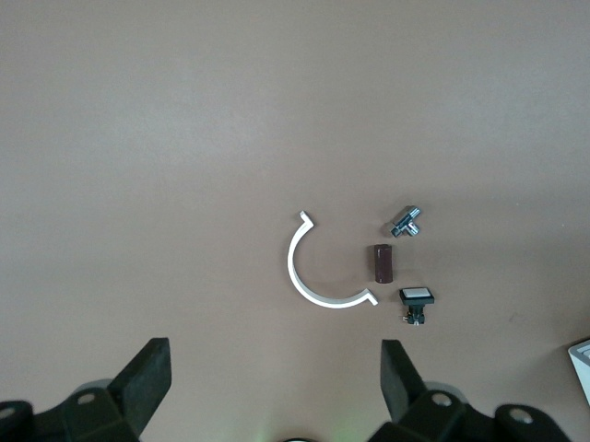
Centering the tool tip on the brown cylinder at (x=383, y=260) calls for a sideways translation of 15.0 centimetres right.
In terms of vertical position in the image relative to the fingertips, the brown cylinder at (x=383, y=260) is further up.
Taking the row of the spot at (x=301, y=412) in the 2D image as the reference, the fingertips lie above it.
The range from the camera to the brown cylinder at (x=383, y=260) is 58.4 centimetres.
